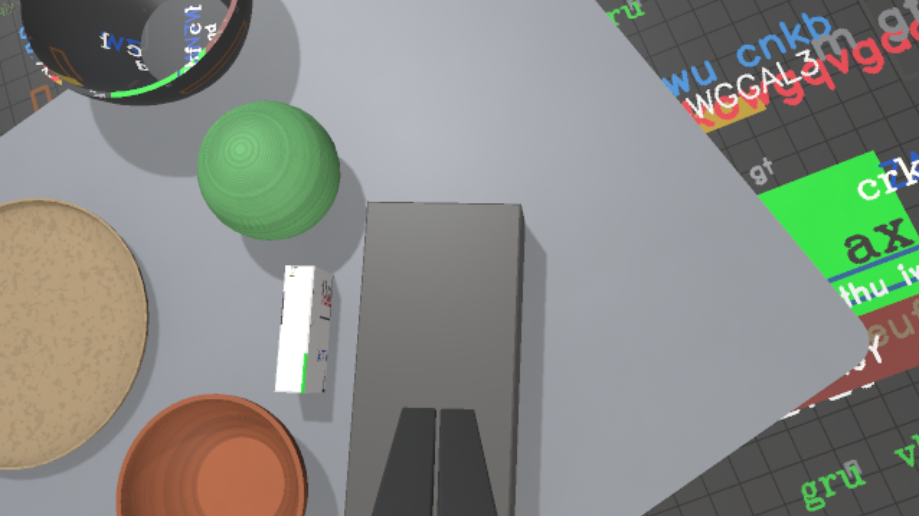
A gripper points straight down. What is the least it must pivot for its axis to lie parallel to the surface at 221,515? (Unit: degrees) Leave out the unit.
90

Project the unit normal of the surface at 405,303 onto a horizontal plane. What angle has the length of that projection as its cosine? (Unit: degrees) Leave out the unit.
90

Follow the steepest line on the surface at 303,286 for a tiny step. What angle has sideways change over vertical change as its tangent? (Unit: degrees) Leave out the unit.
89

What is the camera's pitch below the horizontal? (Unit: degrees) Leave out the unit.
77

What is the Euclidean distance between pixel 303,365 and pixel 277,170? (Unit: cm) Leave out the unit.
8.9

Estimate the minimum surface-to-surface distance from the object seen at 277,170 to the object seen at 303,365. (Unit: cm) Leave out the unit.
1.3

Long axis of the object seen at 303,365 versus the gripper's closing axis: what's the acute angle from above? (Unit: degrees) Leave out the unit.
89

